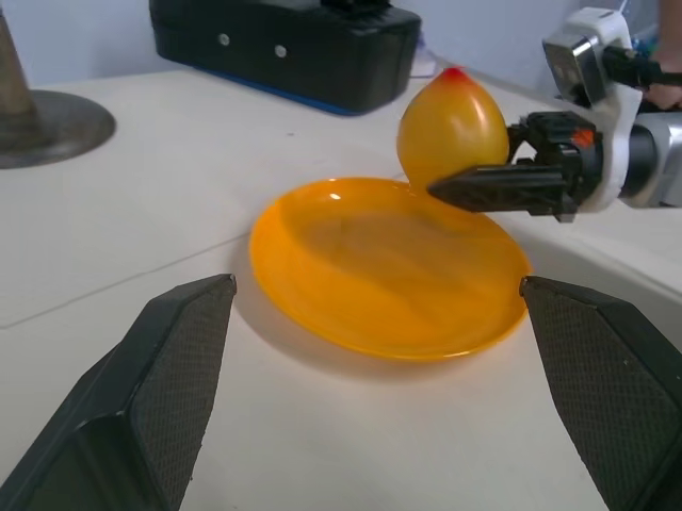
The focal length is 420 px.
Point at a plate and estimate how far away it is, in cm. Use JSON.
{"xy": [389, 272], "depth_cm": 29.7}
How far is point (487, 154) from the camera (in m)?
0.241
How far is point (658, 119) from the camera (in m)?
0.243
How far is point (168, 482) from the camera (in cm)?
6.5
